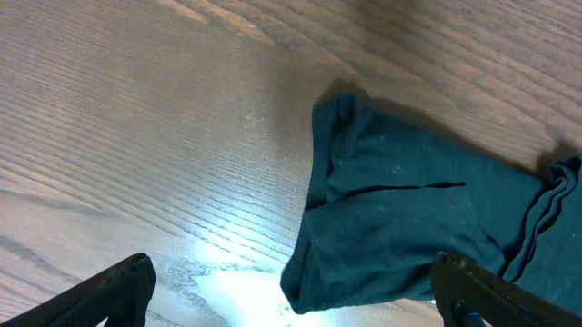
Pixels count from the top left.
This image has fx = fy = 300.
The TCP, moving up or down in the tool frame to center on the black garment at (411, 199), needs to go 6.3cm down.
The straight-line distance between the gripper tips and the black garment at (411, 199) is 18.2cm.
